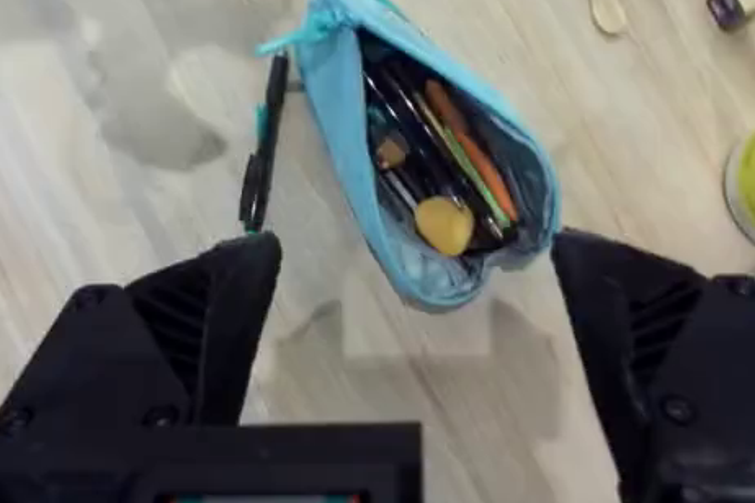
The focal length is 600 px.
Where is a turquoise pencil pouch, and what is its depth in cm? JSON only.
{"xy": [352, 18], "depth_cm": 34.2}
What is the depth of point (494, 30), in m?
0.458
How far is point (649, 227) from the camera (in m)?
0.442
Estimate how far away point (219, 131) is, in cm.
42.2
